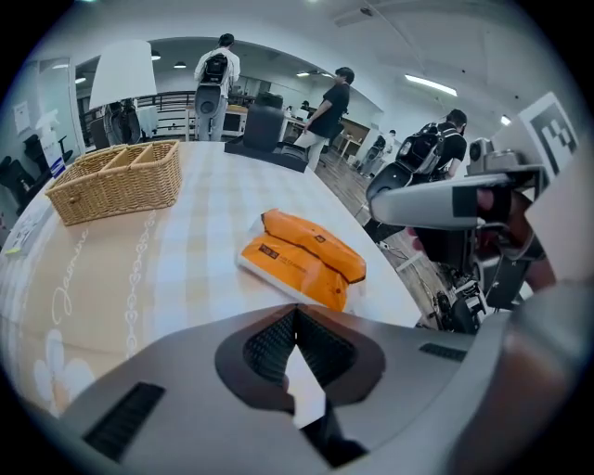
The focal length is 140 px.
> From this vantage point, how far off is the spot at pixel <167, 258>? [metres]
0.153 metres
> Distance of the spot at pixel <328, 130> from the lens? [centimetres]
144.1 centimetres
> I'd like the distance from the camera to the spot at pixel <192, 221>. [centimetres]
20.7 centimetres
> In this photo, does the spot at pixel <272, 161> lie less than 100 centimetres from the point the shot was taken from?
Yes
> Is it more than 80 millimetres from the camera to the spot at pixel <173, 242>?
Yes
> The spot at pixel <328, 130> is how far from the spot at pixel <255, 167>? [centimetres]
158.6 centimetres
